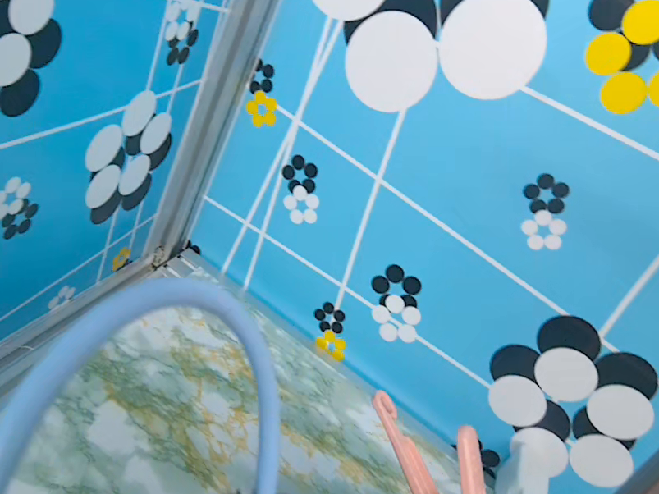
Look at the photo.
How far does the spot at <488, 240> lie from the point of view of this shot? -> approx. 58.8 centimetres
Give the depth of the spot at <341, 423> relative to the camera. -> approx. 58.8 centimetres
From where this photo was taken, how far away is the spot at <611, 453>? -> approx. 62.5 centimetres
